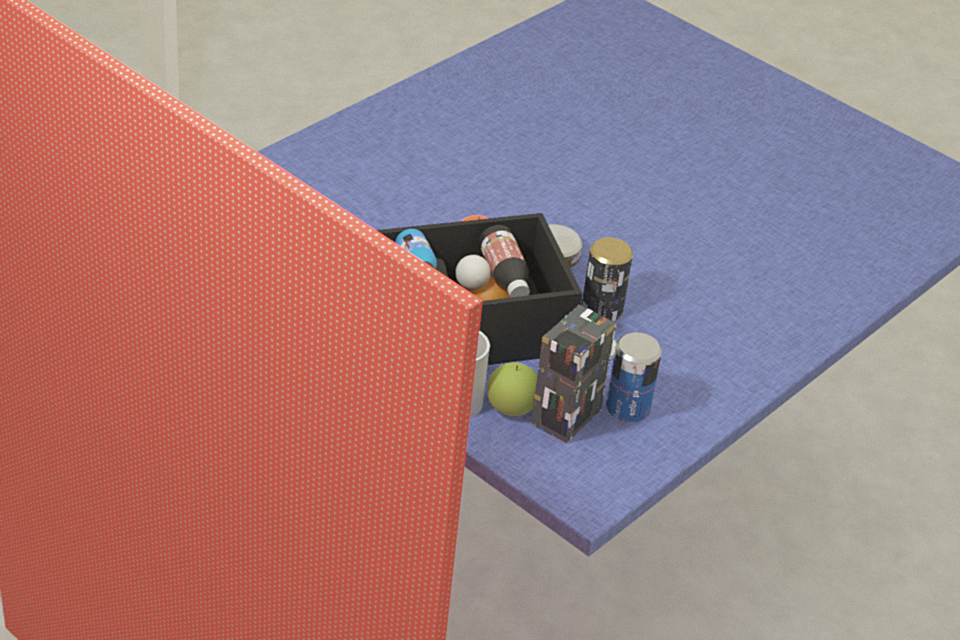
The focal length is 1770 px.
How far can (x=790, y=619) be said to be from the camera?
3347 mm

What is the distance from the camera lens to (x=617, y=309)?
2.734 meters

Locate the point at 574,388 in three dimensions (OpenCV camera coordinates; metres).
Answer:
(0.131, 0.095, 2.464)

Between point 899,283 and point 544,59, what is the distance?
0.831 m

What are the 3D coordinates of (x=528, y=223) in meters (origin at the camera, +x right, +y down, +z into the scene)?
(0.075, -0.149, 2.745)

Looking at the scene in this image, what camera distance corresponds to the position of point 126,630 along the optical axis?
9.188ft

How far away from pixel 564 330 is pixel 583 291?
294mm

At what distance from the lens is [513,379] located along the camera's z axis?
2.525 metres

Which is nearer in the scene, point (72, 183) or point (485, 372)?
point (72, 183)

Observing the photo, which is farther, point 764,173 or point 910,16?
point 910,16

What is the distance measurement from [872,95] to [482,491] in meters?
1.904

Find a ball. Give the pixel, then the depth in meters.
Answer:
(473,272), 2.637 meters

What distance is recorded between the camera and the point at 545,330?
263.5 centimetres

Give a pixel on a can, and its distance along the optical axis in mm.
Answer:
(633, 377), 2518 mm

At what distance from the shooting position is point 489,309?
8.453 ft

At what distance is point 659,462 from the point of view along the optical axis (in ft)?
8.268

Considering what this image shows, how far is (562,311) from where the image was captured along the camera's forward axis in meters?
2.620

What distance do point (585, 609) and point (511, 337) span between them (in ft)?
2.895

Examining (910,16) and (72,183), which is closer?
(72,183)
